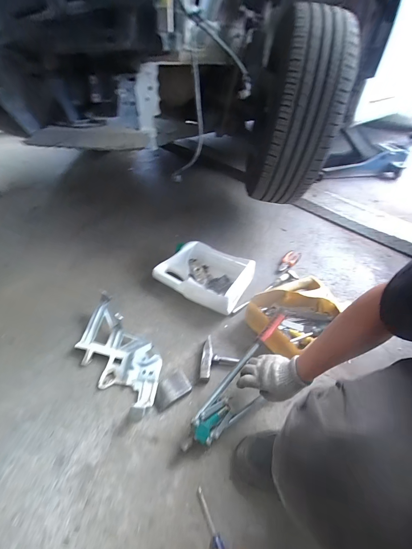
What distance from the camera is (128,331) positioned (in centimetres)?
74.5

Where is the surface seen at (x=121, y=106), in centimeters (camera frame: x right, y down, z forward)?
(-25.8, -51.2, 78.3)

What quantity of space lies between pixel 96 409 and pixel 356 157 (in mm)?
1890

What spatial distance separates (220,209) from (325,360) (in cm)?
107.7

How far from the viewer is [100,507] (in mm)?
485

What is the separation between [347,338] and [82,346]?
2.116ft

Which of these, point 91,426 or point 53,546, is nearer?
point 53,546

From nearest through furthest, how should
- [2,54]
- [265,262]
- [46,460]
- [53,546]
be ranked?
[53,546], [46,460], [2,54], [265,262]

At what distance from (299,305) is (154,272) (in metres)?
0.508

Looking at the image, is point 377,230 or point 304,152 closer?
point 304,152

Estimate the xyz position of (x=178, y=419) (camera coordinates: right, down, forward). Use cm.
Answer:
(-6.5, 34.4, 60.8)

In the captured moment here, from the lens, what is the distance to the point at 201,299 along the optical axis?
0.812 metres

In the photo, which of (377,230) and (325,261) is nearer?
(325,261)

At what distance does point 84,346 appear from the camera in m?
0.704

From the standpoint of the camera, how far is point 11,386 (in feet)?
2.089

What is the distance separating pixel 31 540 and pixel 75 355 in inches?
13.76

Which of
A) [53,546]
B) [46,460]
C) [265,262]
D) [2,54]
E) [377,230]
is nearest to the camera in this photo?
[53,546]

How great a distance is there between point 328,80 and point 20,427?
3.734 feet

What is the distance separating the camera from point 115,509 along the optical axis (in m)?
0.485

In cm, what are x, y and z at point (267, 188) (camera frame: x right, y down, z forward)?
(23.8, -33.5, 99.8)

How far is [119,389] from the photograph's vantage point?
2.098ft

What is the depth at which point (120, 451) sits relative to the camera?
55.0 cm

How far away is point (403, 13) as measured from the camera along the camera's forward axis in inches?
34.43
